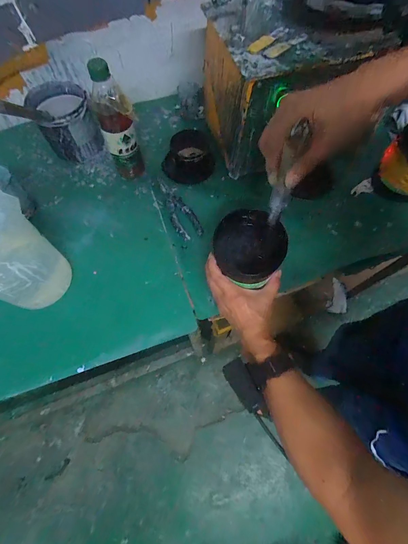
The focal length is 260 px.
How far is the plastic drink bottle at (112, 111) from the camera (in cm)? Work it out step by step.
Edges: (94, 57), (136, 177)
Physical size across the line of sight ≈ 25.2 cm
Size in the image = √((136 - 94)² + (177 - 57)²) = 127 px
Distance from the camera = focal length × physical size / size in the image = 260 × 25.2 / 127 = 51.6 cm
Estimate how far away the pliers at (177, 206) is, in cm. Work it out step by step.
Edges: (157, 182), (190, 237)
Physical size across the line of sight ≈ 14.4 cm
Size in the image = √((190 - 157)² + (237 - 182)²) = 64 px
Distance from the camera = focal length × physical size / size in the image = 260 × 14.4 / 64 = 58.5 cm
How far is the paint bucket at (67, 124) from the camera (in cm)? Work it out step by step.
Edges: (44, 83), (92, 158)
Physical size across the line of sight ≈ 20.2 cm
Size in the image = √((92 - 44)² + (158 - 83)²) = 89 px
Distance from the camera = focal length × physical size / size in the image = 260 × 20.2 / 89 = 59.0 cm
